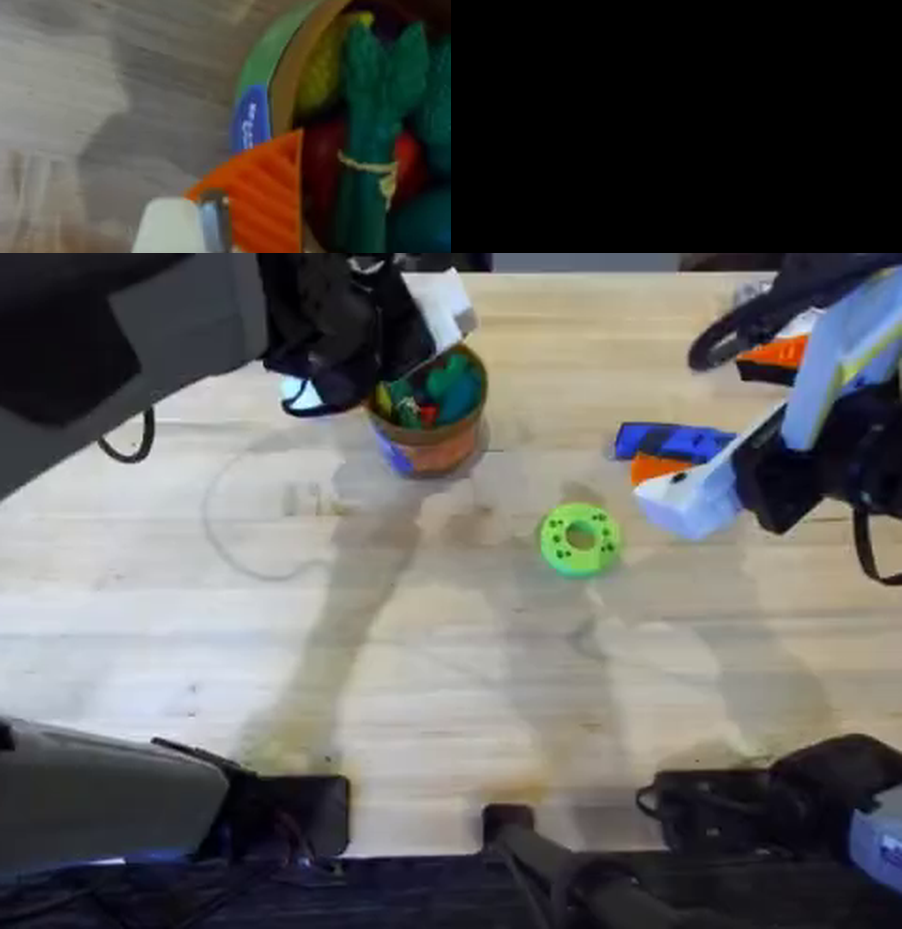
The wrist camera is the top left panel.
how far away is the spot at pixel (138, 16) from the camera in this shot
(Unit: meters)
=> Close to 0.275 m.
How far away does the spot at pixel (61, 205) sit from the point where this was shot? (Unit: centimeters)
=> Approximately 27.4 cm.
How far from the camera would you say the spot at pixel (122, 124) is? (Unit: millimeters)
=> Somewhere near 278 mm.
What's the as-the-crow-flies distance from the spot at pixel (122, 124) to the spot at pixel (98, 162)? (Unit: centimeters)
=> Around 2.1 cm, point to point.
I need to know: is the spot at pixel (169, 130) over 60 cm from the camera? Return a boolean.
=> False
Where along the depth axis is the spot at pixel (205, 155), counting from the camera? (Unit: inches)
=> Close to 11.5 in.
